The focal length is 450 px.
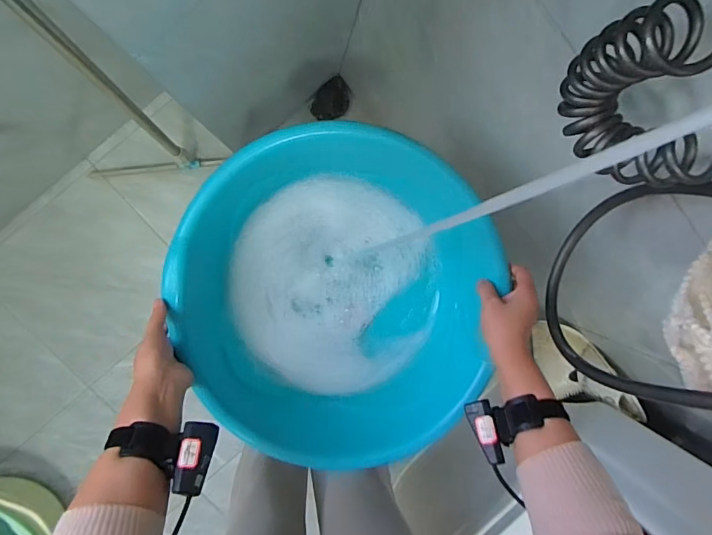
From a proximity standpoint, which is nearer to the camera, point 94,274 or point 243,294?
point 243,294

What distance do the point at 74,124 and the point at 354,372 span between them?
0.861m

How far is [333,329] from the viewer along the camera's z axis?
771 millimetres

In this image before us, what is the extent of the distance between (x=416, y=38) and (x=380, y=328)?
46.7 cm

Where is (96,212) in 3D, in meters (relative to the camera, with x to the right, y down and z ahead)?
(-0.645, -0.137, 1.125)

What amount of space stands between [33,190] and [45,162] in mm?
80

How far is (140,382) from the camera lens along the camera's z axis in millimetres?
505

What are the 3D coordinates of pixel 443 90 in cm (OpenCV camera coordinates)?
(14.2, -28.7, 73.4)

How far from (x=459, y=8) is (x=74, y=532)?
676 millimetres

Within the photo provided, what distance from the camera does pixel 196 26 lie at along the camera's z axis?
1.392 feet

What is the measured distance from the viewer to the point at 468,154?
824 mm

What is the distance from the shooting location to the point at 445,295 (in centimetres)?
75.2

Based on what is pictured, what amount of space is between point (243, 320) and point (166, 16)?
0.451 m

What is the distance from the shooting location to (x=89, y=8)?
1.006 feet

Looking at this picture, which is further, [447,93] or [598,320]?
[598,320]

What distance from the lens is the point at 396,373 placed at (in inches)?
30.35

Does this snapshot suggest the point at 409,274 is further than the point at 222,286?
Yes

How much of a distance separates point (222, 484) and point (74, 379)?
1.618 feet

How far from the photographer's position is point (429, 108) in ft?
2.763

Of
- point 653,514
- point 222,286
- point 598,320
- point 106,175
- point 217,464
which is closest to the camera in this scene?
point 222,286

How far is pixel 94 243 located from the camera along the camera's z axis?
3.749 feet

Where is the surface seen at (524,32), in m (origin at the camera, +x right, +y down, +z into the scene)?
(0.182, -0.255, 0.490)

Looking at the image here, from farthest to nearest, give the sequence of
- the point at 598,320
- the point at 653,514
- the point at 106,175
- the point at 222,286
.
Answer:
the point at 106,175 → the point at 598,320 → the point at 653,514 → the point at 222,286
